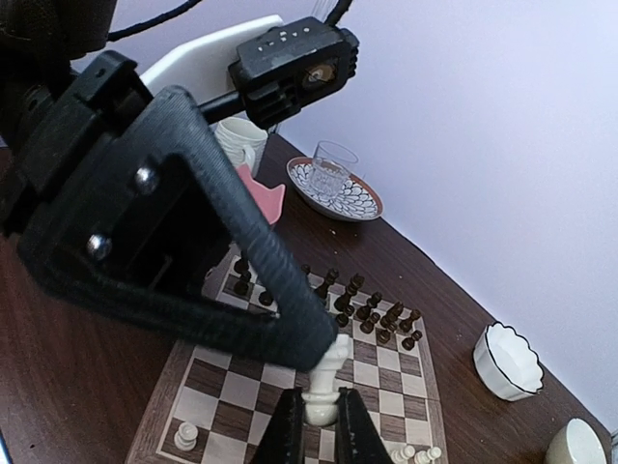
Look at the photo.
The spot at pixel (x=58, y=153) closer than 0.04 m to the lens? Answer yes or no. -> no
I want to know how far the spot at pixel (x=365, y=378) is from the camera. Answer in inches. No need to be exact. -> 12 in
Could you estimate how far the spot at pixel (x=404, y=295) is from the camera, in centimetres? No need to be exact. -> 50 cm
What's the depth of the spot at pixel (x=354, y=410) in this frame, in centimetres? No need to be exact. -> 8 cm
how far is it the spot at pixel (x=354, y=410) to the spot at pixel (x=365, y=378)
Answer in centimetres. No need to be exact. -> 26 cm
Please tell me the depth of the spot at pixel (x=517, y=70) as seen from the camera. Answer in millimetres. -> 495 mm
